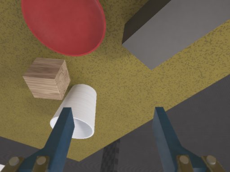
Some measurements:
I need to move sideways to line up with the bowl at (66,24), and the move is 0.077 meters left.
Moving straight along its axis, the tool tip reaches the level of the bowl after 0.174 meters.
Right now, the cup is 0.186 meters from the gripper tips.
